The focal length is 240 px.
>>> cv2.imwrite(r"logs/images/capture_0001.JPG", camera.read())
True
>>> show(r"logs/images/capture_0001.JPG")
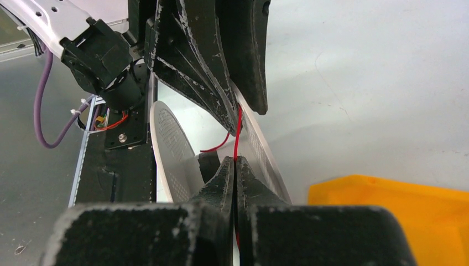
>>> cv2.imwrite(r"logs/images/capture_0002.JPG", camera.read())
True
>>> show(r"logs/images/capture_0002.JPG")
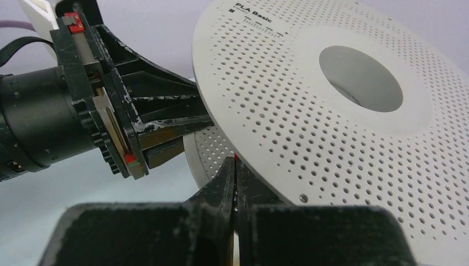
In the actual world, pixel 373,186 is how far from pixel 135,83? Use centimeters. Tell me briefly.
The distance is about 15.4 cm.
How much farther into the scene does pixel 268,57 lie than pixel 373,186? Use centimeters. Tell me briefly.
Pixel 268,57 is 2.8 cm farther back.
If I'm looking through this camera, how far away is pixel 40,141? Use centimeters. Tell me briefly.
Its depth is about 13.1 cm.
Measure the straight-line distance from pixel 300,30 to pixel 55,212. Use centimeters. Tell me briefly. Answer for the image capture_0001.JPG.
Around 54.5 cm.
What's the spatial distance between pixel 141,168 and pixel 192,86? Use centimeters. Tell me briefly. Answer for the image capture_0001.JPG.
23.9 cm
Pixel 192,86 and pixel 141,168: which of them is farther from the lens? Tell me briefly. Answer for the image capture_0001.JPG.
It's pixel 141,168.
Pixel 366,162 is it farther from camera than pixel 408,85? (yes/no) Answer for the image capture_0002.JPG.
no
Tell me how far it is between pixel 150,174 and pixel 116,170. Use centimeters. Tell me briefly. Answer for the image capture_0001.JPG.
They're about 5.8 cm apart.
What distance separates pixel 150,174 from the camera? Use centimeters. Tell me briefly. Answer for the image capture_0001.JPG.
36.1 cm.
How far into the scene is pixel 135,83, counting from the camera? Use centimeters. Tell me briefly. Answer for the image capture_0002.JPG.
Looks like 16.3 cm.
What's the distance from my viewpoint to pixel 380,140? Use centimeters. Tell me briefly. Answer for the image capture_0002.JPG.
11.8 cm, roughly.
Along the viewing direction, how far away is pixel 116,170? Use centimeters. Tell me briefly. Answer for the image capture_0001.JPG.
Pixel 116,170 sits about 37.1 cm away.
